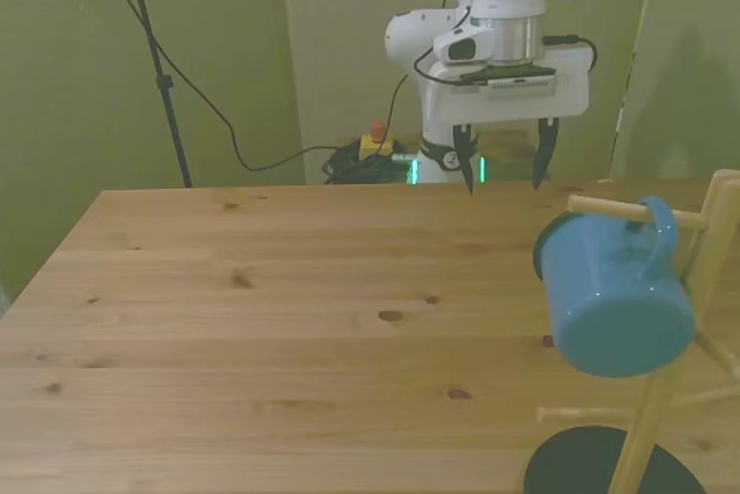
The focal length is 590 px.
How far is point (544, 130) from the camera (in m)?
0.741
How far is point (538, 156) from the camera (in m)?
0.756
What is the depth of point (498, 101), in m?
0.717
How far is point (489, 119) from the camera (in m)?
0.727
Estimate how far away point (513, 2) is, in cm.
64.4
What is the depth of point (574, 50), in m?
0.703
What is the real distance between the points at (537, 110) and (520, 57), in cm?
8.0
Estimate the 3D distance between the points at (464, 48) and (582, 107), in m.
0.168
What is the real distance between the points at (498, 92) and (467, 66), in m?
0.053
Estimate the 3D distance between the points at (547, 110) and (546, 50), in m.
0.070
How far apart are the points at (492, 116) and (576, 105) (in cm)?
10.1
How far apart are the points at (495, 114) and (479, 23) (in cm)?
11.2
